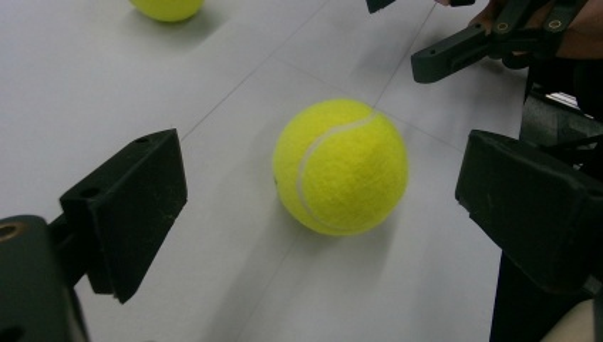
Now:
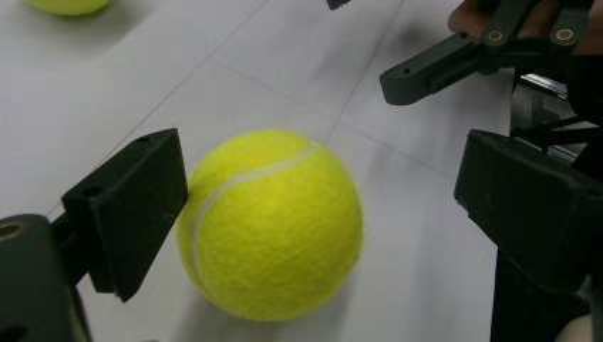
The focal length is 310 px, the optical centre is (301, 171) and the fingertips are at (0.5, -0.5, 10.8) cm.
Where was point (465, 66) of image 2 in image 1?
[479, 50]
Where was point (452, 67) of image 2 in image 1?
[469, 50]
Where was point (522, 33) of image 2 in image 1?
[525, 27]
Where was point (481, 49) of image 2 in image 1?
[491, 37]
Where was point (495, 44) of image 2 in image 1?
[502, 32]
